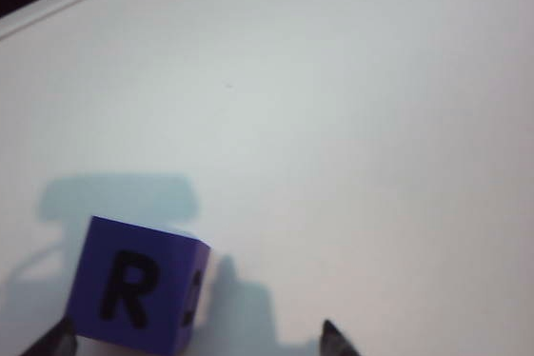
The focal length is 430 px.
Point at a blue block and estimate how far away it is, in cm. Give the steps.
Pixel: (135, 294)
Edges: (123, 345), (150, 229)
Size in pixels = √((150 - 123)² + (345 - 229)²) = 119 px
Real size ≈ 4.8 cm
Distance from the camera = focal length · real size / size in pixels = 430 · 4.8 / 119 = 17.3 cm
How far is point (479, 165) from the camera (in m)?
0.24
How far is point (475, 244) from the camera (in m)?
0.23
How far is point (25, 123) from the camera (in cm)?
26.1
